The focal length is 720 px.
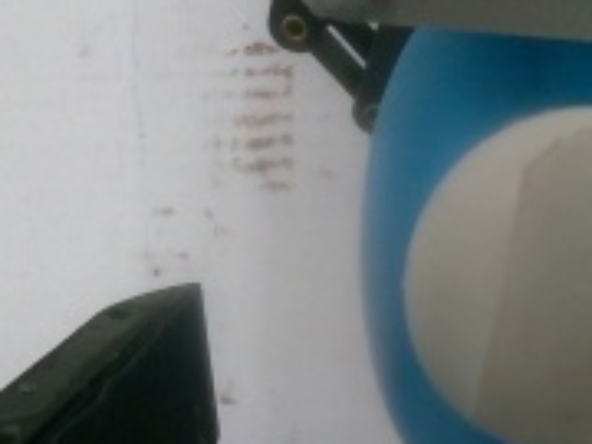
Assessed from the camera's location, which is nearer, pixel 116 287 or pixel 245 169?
pixel 245 169

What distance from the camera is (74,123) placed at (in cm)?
39.2

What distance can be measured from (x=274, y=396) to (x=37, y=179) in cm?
16.4

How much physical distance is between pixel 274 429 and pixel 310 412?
0.022 metres

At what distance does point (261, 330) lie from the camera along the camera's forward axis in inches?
14.96

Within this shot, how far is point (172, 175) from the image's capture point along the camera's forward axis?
38.2cm

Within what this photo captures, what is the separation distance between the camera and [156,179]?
38.4cm

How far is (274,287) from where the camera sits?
375 mm

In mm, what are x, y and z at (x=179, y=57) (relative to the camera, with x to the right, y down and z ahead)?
(-54, -80, 374)

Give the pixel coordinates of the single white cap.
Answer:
(583,281)

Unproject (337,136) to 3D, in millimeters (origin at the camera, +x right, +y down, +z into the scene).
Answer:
(21, -42, 358)

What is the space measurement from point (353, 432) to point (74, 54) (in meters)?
0.236

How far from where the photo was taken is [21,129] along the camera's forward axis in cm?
39.9

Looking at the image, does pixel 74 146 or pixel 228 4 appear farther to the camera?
pixel 74 146

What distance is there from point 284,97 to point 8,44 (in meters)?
0.140

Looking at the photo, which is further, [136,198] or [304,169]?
[136,198]

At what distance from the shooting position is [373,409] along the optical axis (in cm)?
36.9

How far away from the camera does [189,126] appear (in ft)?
1.236
